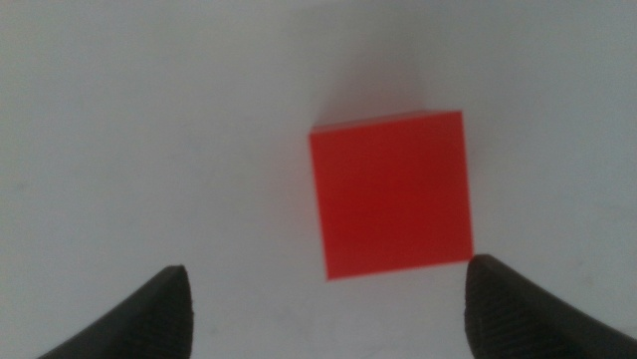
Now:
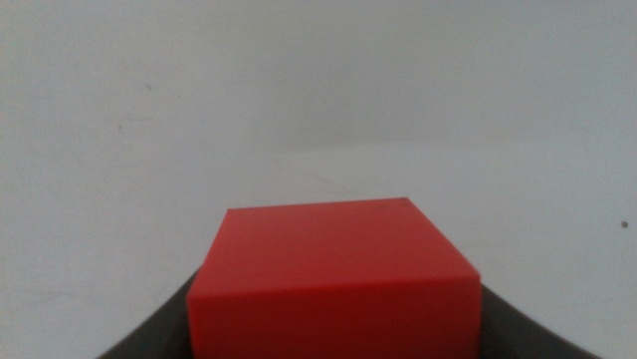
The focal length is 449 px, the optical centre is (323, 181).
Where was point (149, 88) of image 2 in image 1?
hidden
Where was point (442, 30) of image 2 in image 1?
out of view
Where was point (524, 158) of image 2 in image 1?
out of view
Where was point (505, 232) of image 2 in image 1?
out of view
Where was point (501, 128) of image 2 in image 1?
out of view
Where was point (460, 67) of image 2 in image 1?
out of view
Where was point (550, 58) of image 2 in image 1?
out of view
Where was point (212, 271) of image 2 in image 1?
on the gripper
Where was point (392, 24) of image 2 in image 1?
out of view
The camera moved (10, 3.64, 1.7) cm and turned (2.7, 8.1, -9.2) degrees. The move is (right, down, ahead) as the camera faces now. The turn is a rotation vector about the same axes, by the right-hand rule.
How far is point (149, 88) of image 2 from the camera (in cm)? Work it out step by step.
In image 1: hidden, so can't triangulate
Estimated depth ≈ 18.3 cm
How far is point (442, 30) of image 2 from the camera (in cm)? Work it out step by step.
In image 1: out of view, so can't triangulate
Estimated depth ≈ 19.3 cm
